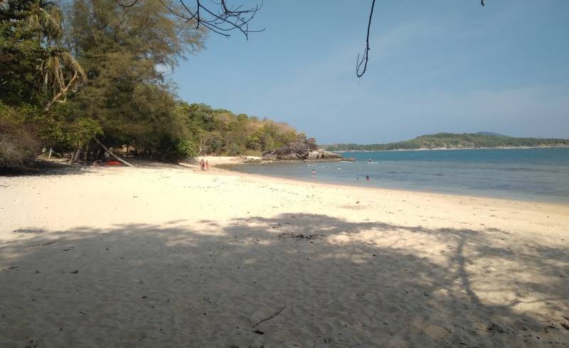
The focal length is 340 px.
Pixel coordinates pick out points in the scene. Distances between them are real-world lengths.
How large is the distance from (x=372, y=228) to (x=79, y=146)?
19.4 meters

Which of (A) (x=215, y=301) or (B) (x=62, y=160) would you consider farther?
(B) (x=62, y=160)

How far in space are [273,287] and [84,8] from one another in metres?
22.4

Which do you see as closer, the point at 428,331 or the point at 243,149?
the point at 428,331

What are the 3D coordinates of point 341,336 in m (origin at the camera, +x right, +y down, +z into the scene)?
(0.50, 1.43, 2.97)

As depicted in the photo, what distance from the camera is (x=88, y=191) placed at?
10789 mm

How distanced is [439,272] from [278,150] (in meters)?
58.1

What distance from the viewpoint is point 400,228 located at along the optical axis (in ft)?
24.1

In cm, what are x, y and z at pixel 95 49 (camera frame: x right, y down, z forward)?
(-1123, -742, 2016)

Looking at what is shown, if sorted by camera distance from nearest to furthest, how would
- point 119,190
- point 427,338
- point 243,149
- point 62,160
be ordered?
point 427,338 → point 119,190 → point 62,160 → point 243,149

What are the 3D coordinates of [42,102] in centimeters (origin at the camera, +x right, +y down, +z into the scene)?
(-1150, -339, 1609)

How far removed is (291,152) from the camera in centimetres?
6256

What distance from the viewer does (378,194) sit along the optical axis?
15.7 m

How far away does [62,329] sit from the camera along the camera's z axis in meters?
2.90

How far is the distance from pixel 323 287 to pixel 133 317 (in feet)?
6.91

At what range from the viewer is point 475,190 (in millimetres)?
19703

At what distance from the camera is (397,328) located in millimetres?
3139

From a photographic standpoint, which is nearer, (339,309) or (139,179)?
(339,309)

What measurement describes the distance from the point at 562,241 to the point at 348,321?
19.0ft

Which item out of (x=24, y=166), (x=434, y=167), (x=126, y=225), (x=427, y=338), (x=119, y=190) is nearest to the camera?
(x=427, y=338)

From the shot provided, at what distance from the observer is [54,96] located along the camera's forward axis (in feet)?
57.5

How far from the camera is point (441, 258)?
5312mm

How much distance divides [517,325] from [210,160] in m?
45.0
